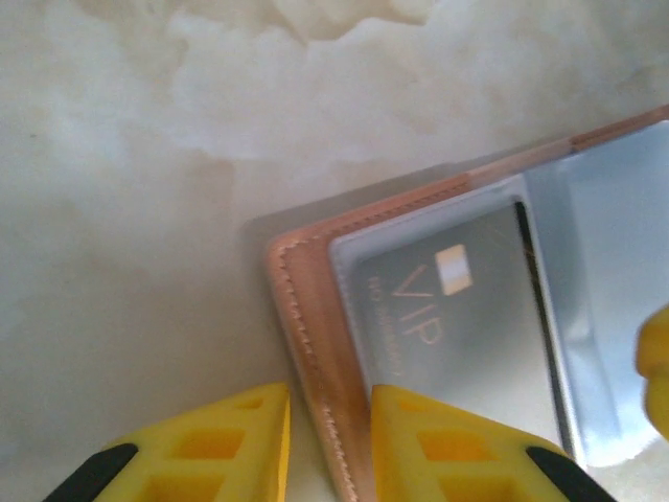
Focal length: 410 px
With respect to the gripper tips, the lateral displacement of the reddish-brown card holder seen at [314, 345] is 4 millimeters to the left.
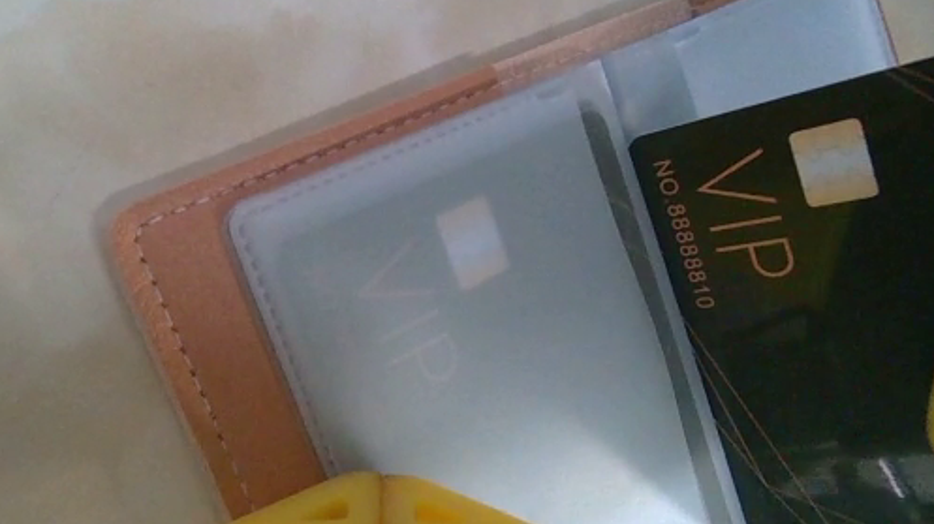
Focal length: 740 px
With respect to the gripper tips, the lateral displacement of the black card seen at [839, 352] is 65 millimeters to the right.
